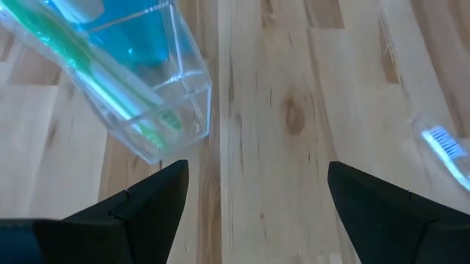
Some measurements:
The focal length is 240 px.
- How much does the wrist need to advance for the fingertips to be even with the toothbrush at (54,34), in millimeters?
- 14 millimeters
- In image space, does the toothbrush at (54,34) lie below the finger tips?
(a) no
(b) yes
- a
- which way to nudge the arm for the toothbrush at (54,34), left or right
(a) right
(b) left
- b
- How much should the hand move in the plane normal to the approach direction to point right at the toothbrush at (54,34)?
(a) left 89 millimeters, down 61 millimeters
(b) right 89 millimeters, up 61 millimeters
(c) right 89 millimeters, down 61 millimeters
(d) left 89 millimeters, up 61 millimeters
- d
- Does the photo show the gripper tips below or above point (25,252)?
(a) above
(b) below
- a
